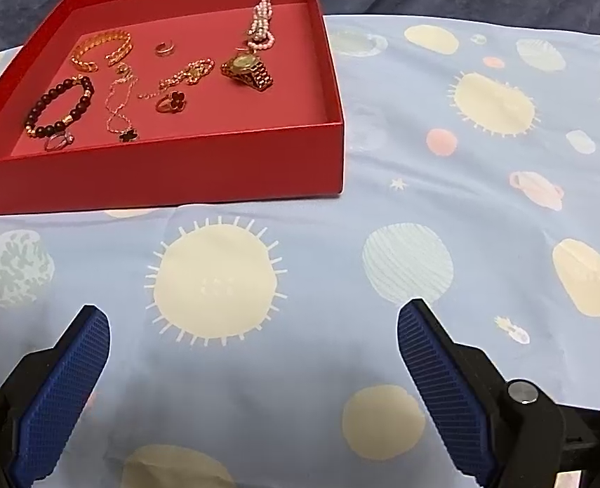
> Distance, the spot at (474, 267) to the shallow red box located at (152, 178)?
approx. 17.1 centimeters
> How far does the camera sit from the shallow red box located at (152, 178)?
approx. 21.2 centimeters
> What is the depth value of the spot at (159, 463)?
approx. 16.0 centimeters
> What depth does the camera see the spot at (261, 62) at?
approx. 28.0 centimeters
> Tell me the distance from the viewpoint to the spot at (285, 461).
approx. 16.2 centimeters
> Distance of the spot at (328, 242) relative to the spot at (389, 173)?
approx. 5.9 centimeters
